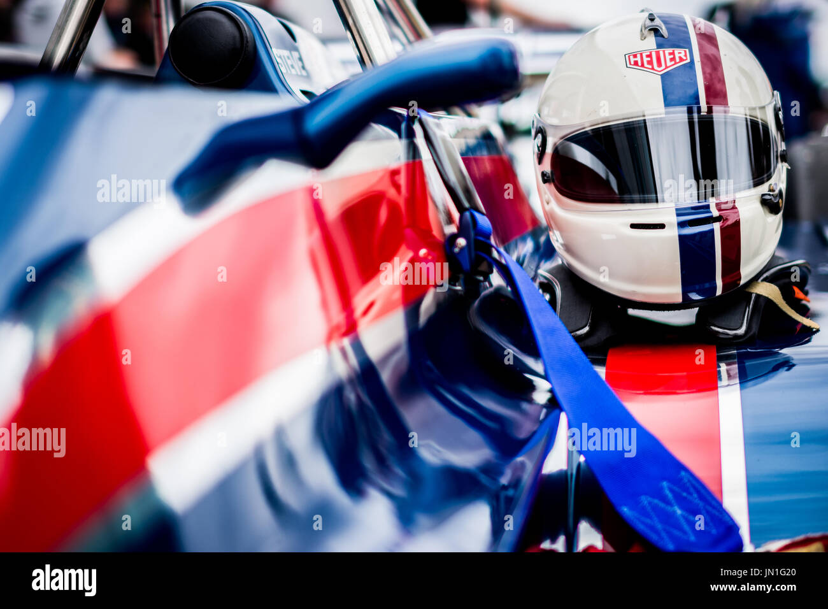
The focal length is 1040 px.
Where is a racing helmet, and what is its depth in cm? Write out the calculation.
Pixel: (662, 159)
Edges: (639, 15), (684, 306)
Size in the image = √((684 − 639)² + (306 − 15)²) = 294 px
True size ≈ 29.5 cm
Depth = focal length × true size / size in the image = 1040 × 29.5 / 294 = 104.4 cm
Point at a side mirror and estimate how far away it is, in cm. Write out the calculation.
Pixel: (356, 109)
Edges: (176, 178), (516, 51)
Size in the image = √((516 − 176)² + (178 − 51)²) = 363 px
True size ≈ 27.4 cm
Depth = focal length × true size / size in the image = 1040 × 27.4 / 363 = 78.5 cm
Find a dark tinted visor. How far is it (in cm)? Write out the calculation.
Pixel: (665, 158)
Edges: (551, 168), (776, 150)
Size in the image = √((776 − 551)² + (168 − 150)²) = 226 px
True size ≈ 22.3 cm
Depth = focal length × true size / size in the image = 1040 × 22.3 / 226 = 102.6 cm
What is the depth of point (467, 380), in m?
0.894
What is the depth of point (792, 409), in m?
0.876
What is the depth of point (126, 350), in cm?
72.1
